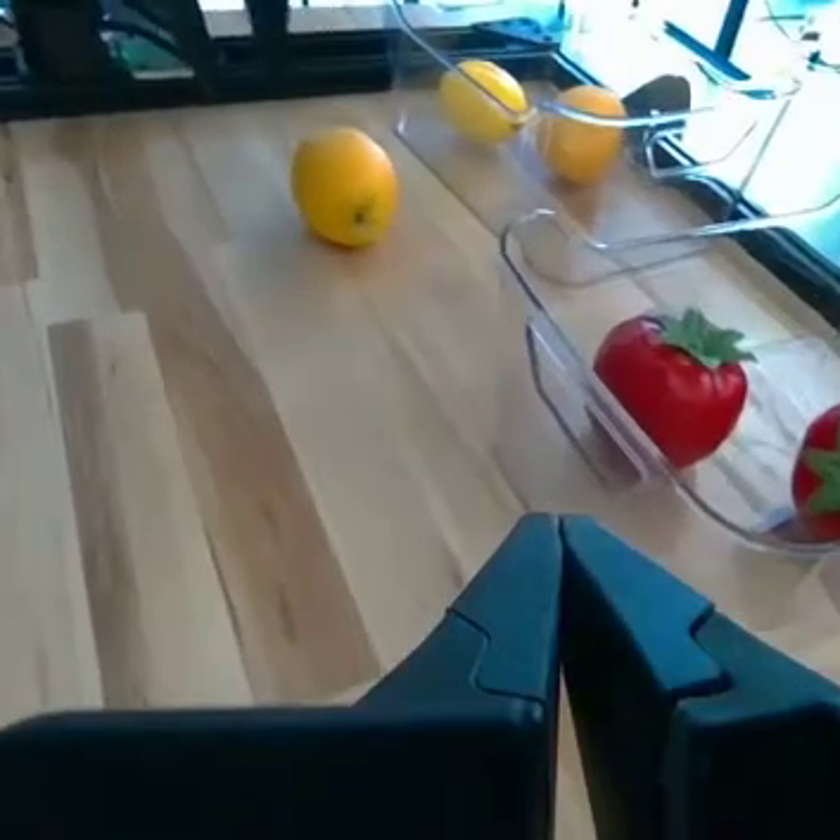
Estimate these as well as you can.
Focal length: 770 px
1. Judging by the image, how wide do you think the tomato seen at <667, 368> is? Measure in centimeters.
6 centimeters
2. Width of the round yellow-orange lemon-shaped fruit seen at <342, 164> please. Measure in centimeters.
6 centimeters
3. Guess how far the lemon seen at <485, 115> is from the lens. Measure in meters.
0.54 meters
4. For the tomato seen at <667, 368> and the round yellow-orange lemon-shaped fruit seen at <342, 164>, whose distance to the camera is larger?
the round yellow-orange lemon-shaped fruit
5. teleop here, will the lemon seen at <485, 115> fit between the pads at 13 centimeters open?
yes
